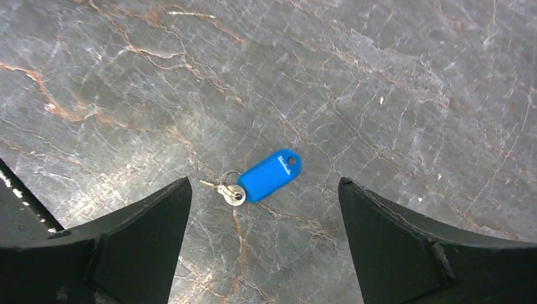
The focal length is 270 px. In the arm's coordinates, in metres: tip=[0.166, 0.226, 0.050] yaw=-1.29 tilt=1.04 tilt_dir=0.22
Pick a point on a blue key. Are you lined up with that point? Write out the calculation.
Blue key: pixel (269, 175)
Spot straight below the gripper: (258, 185)
Error right in the picture ≈ 0.007 m
Error up in the picture ≈ 0.007 m
Picture right, in the arm's axes = (cos(yaw), sin(yaw)) = (cos(-1.29), sin(-1.29)) = (0.277, -0.961)
Picture up, in the arm's axes = (-sin(yaw), cos(yaw)) = (0.961, 0.277)
Move = error right × picture right + error up × picture up = 0.007 × (0.277, -0.961) + 0.007 × (0.961, 0.277) = (0.009, -0.005) m
Target = tip + move = (0.166, 0.226) + (0.009, -0.005) = (0.175, 0.221) m
Distance to move = √(0.009² + (-0.005)²) = 0.010 m
Lined up (within 0.02 m)? 0.010 < 0.02, so yes
